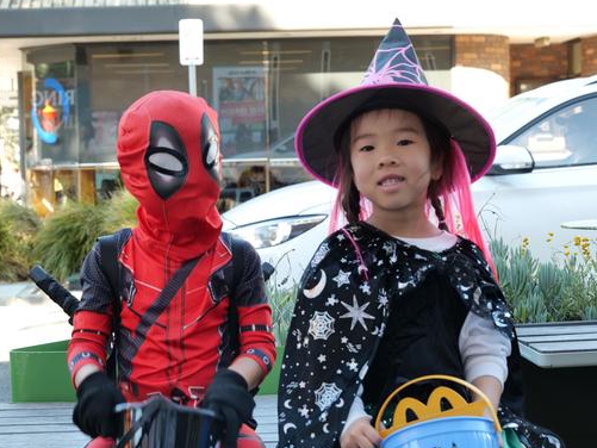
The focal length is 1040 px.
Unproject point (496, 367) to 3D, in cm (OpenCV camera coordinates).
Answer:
(52, 38, 275)

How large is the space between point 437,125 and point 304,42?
43.6 feet

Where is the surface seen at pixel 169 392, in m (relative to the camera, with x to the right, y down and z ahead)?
(-0.34, 0.45, 2.78)

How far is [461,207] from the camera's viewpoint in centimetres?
306

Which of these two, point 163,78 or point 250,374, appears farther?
point 163,78

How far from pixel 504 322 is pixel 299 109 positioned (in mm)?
13411

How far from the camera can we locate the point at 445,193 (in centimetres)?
311

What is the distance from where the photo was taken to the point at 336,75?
16.0 metres

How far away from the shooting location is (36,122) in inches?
654

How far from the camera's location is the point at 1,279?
13160mm

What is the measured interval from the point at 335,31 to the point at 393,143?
13.0 metres

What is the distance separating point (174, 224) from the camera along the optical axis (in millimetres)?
2808

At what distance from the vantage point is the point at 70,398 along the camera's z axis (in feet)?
13.0

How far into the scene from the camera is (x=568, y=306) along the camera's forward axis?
4382mm

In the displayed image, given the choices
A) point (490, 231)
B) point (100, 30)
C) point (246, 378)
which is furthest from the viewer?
point (100, 30)

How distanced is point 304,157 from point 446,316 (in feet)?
2.32

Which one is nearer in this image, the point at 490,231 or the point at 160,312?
the point at 160,312

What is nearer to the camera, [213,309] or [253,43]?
[213,309]

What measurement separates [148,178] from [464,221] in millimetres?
934

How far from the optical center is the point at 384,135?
2.87 meters

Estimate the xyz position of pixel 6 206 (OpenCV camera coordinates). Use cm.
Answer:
(-387, -23, 1388)

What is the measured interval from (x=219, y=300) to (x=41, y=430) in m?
1.07

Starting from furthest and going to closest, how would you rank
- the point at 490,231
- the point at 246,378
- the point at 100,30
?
the point at 100,30, the point at 490,231, the point at 246,378
